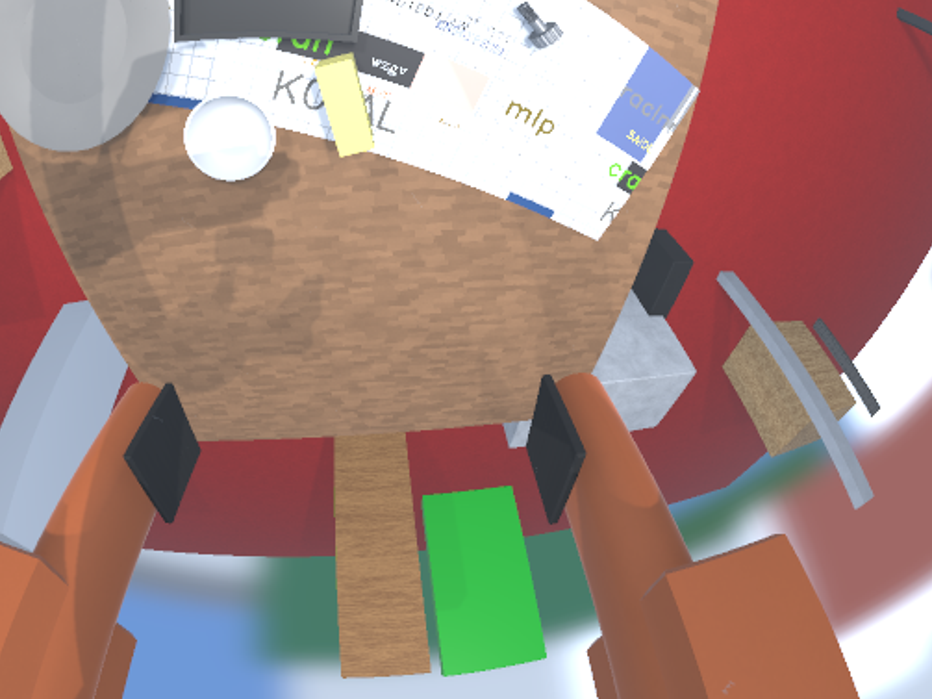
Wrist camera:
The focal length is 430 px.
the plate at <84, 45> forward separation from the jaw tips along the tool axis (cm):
28.7
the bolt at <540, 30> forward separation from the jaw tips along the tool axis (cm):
30.5
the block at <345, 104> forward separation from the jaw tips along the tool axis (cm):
28.9
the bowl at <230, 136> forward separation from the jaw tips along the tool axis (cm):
32.6
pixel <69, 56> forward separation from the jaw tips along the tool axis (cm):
28.7
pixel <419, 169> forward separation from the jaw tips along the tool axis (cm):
35.5
